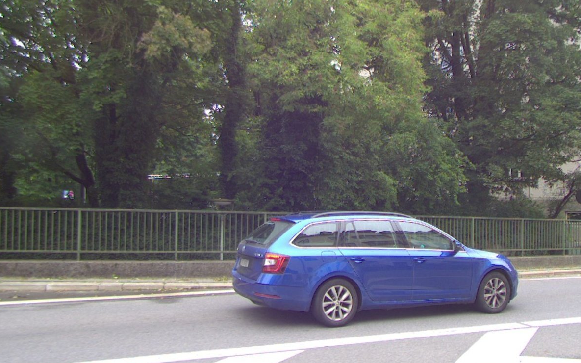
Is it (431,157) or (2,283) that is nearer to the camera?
(2,283)

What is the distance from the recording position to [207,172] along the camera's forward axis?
1611 cm

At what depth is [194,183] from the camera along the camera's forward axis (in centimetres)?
1631

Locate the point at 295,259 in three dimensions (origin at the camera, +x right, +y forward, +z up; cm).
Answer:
(7, 602, -95)

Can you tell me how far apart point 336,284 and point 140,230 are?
36.2 ft

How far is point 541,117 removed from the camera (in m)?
16.9

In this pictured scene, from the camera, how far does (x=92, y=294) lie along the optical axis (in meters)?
8.19

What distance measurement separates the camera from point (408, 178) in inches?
711

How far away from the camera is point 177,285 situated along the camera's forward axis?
8.89 m

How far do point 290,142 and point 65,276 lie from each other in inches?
335

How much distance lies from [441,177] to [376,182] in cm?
228

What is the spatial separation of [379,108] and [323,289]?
701 centimetres

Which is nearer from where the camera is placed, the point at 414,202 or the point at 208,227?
the point at 208,227

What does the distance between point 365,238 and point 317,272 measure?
1.14m

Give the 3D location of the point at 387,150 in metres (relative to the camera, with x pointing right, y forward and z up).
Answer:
(3.41, 17.12, 1.03)

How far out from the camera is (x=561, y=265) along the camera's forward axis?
13.0 m

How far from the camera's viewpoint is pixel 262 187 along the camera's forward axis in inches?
665

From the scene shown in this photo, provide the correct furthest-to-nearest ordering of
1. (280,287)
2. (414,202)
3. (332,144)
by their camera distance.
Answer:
1. (414,202)
2. (332,144)
3. (280,287)

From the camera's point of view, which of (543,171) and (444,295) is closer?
(444,295)

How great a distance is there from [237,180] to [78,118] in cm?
538

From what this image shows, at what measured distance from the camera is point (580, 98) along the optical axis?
17.7 meters

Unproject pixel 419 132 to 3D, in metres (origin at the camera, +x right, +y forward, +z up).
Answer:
(4.68, 17.67, 1.71)

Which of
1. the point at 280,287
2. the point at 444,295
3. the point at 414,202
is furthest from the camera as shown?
the point at 414,202
